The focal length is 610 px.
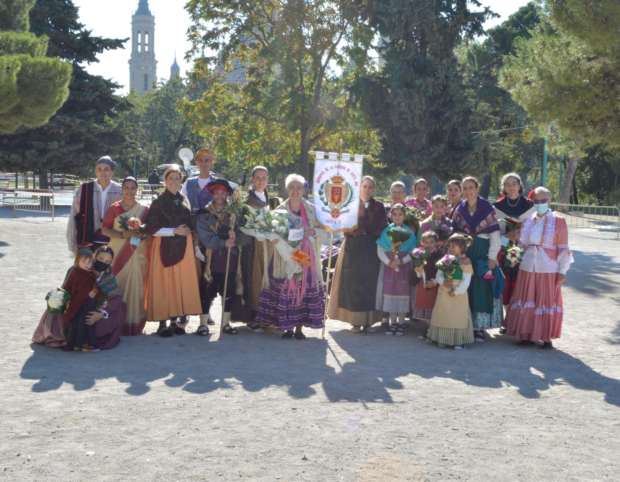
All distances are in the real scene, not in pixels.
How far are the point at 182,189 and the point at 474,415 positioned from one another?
4.50 meters

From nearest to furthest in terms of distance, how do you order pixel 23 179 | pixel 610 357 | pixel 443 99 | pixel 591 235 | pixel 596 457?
pixel 596 457
pixel 610 357
pixel 591 235
pixel 443 99
pixel 23 179

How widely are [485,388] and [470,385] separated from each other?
146mm

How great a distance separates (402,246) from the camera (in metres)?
7.44

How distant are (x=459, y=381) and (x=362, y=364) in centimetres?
100

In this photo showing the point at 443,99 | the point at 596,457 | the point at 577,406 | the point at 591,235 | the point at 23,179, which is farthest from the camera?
the point at 23,179

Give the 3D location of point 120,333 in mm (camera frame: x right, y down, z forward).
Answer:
(-2078, 1008, 6703)

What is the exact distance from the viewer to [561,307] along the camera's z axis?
22.9 feet

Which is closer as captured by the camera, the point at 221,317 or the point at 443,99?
the point at 221,317

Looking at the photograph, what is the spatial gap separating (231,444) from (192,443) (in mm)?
256

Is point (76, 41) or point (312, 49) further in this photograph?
point (76, 41)

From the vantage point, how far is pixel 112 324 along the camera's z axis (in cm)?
653

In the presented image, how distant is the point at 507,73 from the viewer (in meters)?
13.0

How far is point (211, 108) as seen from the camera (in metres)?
26.4

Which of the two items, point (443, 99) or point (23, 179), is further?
point (23, 179)

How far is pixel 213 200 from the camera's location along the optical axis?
7113 mm

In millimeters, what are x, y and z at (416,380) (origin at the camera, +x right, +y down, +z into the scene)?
(986, 1291, 5652)

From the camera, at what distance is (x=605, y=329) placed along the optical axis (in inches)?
316

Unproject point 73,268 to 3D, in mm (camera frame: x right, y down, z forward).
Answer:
(-2485, 290, 6430)

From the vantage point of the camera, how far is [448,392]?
534 centimetres

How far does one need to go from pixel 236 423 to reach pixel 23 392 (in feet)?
6.11

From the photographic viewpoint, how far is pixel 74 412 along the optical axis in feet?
15.1

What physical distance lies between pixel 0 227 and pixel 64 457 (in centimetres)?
1721
